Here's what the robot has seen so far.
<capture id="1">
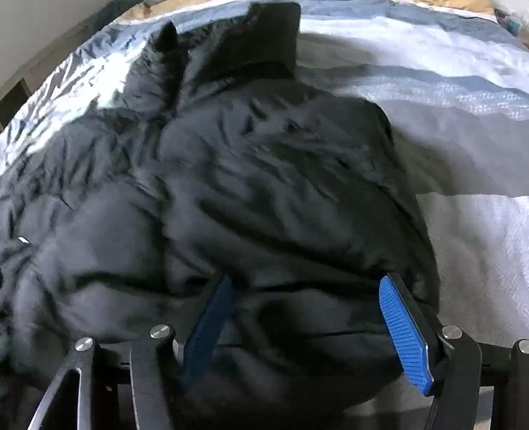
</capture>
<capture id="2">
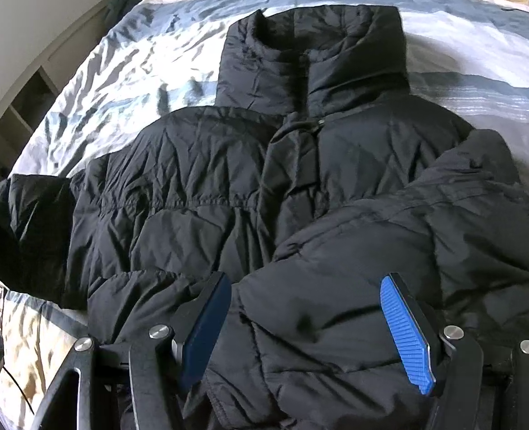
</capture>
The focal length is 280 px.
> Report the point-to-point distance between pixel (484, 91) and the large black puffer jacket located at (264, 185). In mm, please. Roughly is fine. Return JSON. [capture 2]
{"result_mm": 401}
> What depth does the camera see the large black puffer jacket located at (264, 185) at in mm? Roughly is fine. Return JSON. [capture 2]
{"result_mm": 282}
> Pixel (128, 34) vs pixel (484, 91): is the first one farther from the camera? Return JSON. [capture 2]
{"result": true}
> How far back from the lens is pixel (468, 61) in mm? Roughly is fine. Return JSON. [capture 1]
{"result_mm": 360}
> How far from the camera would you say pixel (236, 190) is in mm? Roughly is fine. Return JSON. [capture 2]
{"result_mm": 296}
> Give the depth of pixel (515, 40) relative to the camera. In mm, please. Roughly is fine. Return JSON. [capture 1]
{"result_mm": 463}
